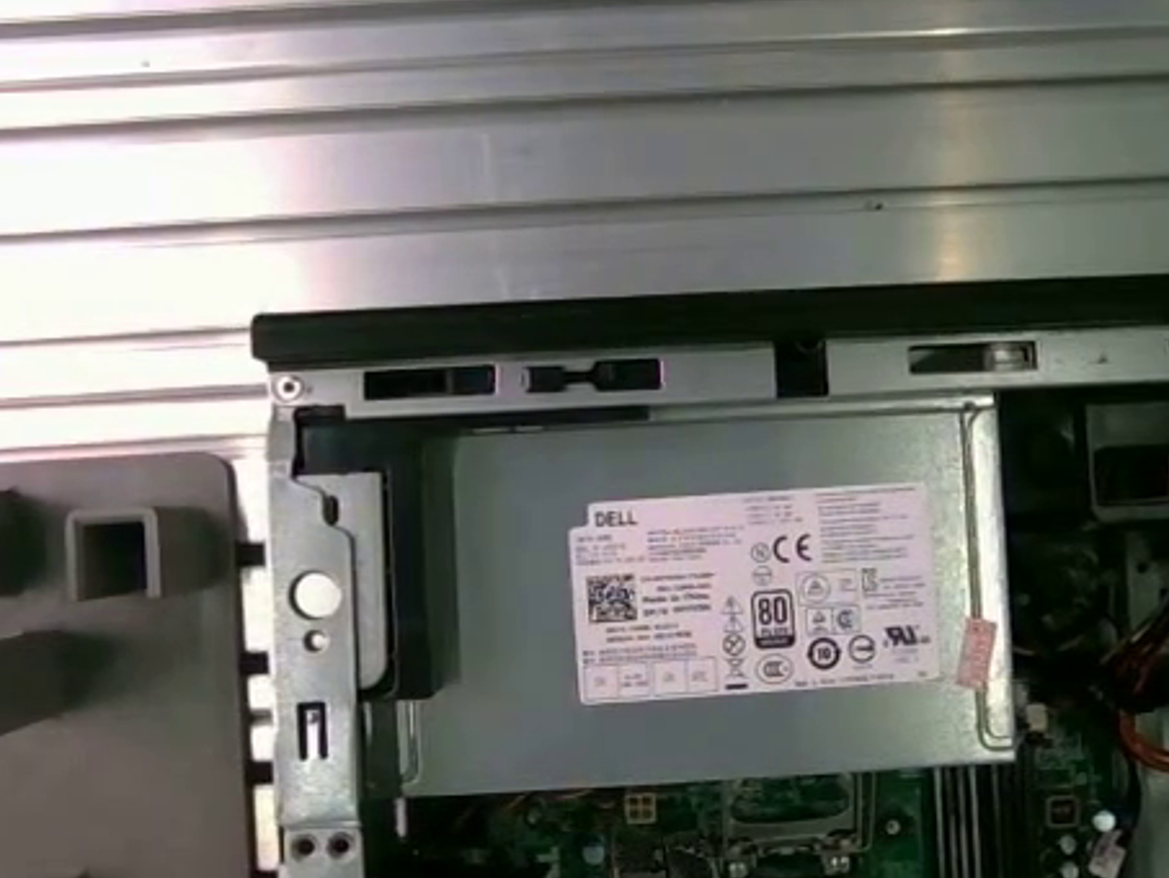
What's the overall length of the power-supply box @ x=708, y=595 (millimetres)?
about 117 millimetres
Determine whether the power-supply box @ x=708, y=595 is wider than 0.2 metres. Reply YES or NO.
NO
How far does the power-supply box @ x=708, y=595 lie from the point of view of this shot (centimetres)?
about 21.6 centimetres
